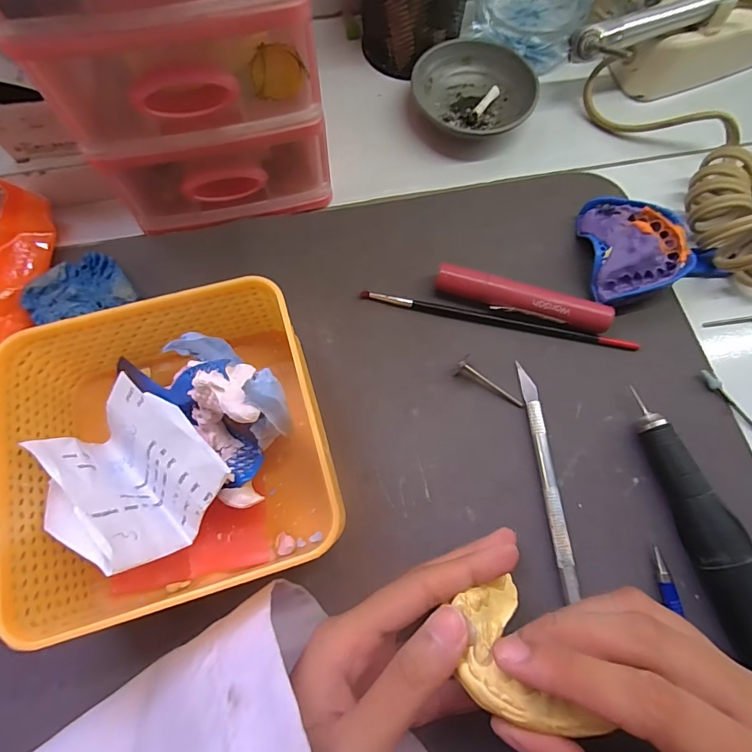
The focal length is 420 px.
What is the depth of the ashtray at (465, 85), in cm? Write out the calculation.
Opposite edges: (410, 87), (539, 87)
Actual size ~ 9.5 cm
Apparent size = 539 - 410 = 129 px
Depth = focal length * actual size / apparent size = 420 * 9.5 / 129 = 30.9 cm
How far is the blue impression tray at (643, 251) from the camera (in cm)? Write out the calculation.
Opposite edges: (590, 284), (712, 253)
Actual size ~ 8.1 cm
Apparent size = sqrt((712 - 590)**2 + (284 - 253)**2) = 126 px
Depth = focal length * actual size / apparent size = 420 * 8.1 / 126 = 27.0 cm
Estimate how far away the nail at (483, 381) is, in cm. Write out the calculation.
Opposite edges: (454, 369), (523, 404)
Actual size ~ 4.5 cm
Apparent size = sqrt((523 - 454)**2 + (404 - 369)**2) = 77 px
Depth = focal length * actual size / apparent size = 420 * 4.5 / 77 = 24.5 cm
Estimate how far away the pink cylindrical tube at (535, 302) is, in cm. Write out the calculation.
Opposite edges: (436, 275), (612, 323)
Actual size ~ 11.2 cm
Apparent size = sqrt((612 - 436)**2 + (323 - 275)**2) = 182 px
Depth = focal length * actual size / apparent size = 420 * 11.2 / 182 = 25.8 cm
